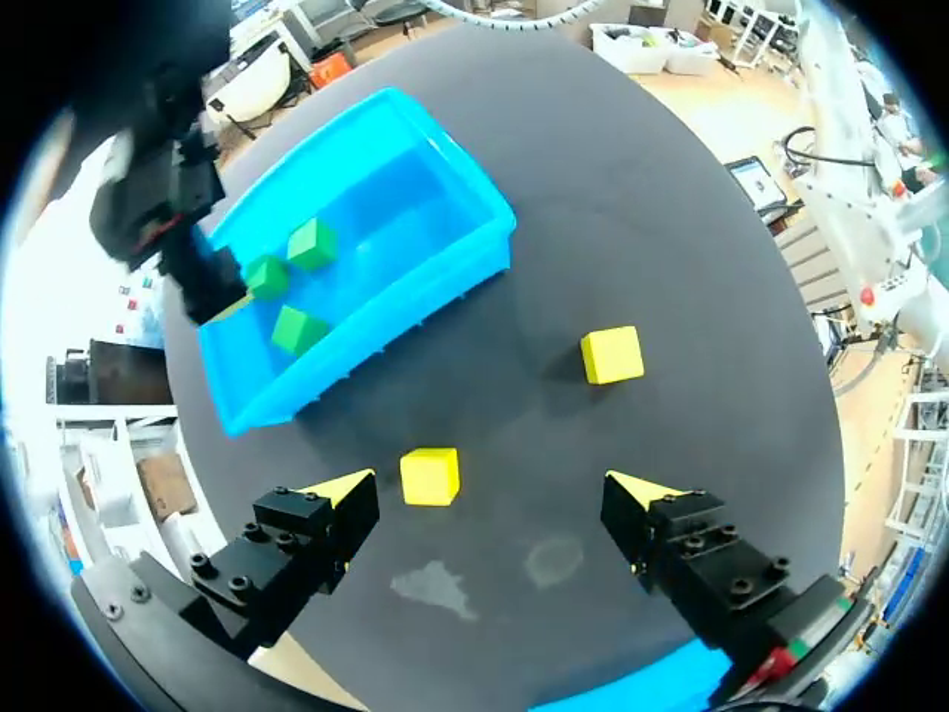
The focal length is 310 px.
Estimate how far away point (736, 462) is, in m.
0.18
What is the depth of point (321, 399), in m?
0.22
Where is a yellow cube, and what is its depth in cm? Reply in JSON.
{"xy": [611, 349], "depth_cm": 17.2}
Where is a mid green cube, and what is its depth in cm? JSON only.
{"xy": [269, 281], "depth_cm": 20.2}
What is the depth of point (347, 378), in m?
0.22
